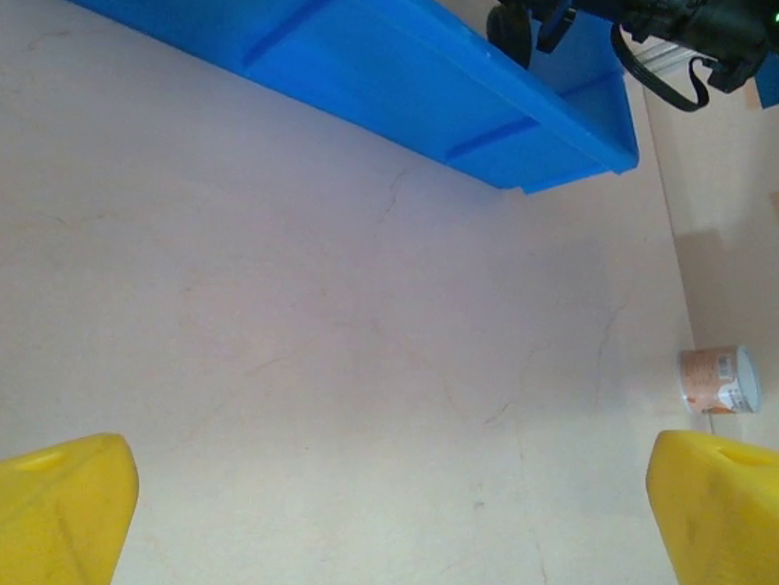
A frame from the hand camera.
EE vertical move in image to aim at the blue plastic bin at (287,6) - up
the blue plastic bin distance along gripper axis - 161 millimeters
sideways move to the blue plastic bin - left: 39 millimeters
